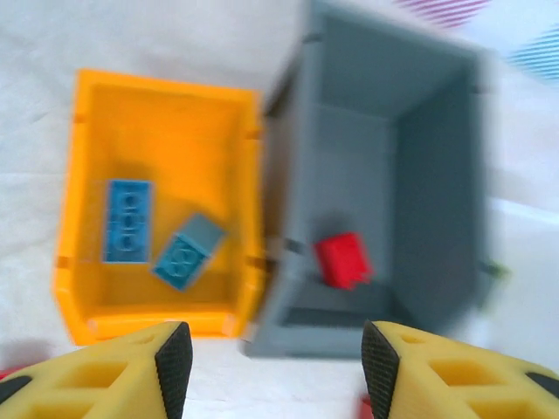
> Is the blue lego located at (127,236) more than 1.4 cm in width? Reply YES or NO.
YES
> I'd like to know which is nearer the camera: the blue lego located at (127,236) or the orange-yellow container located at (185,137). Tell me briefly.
The blue lego is closer to the camera.
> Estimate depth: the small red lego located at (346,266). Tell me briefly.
It's 28.9 cm away.
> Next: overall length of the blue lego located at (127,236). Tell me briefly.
6.3 cm end to end.
